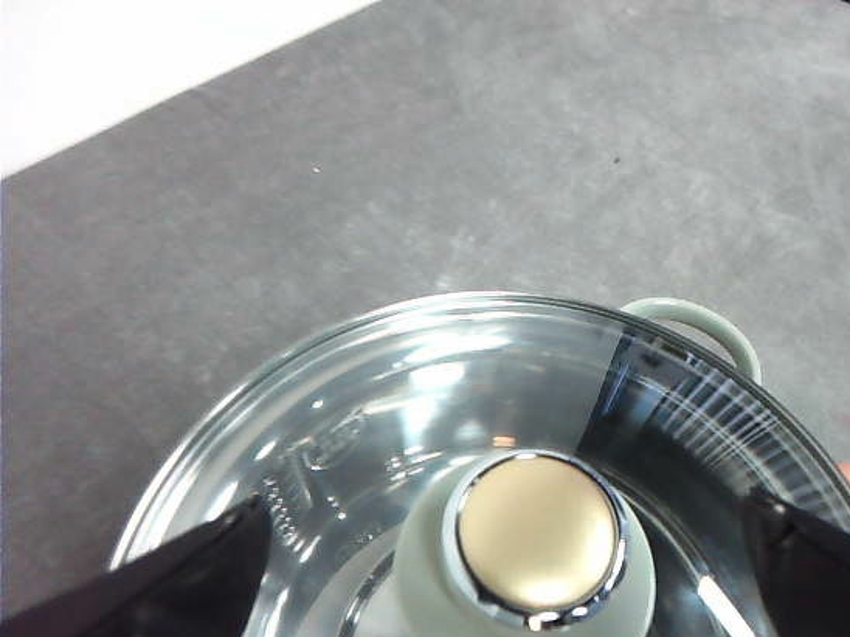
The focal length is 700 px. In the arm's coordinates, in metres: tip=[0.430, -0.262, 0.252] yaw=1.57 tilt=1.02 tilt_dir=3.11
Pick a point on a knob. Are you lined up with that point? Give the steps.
Knob: pixel (532, 555)
Spot straight below the gripper: (500, 589)
Offset right in the picture ≈ 0.008 m
Offset up in the picture ≈ 0.008 m
Picture right, in the arm's axes = (cos(yaw), sin(yaw)) = (cos(1.57), sin(1.57)) = (0.001, 1.000)
Picture up, in the arm's axes = (-sin(yaw), cos(yaw)) = (-1.000, 0.001)
Move = offset right · picture right + offset up · picture up = 0.008 · (0.001, 1.000) + 0.008 · (-1.000, 0.001) = (-0.008, 0.008) m
Target = tip + move = (0.430, -0.262) + (-0.008, 0.008) = (0.422, -0.254) m
Distance to move = √((-0.008)² + 0.008²) = 0.011 m
Lined up (within 0.02 m)? 0.011 < 0.02, so yes
